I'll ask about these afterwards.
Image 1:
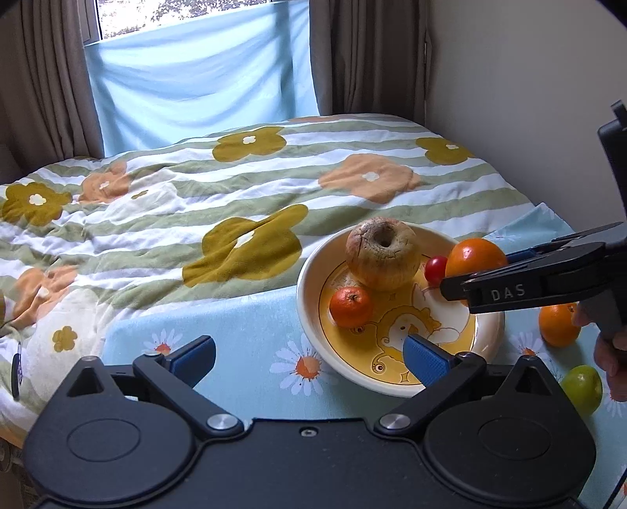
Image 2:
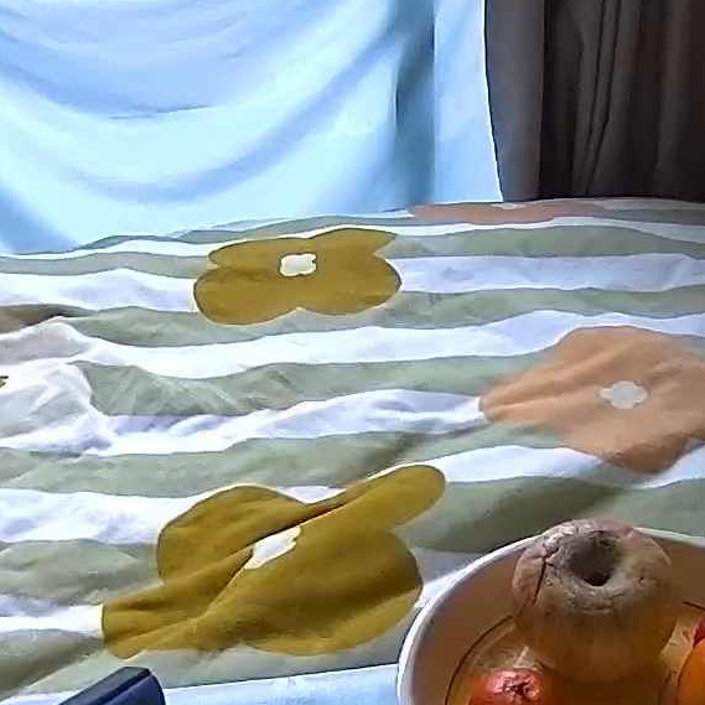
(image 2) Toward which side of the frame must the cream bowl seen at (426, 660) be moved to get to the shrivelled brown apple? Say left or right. right
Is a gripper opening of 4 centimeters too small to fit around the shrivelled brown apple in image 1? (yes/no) yes
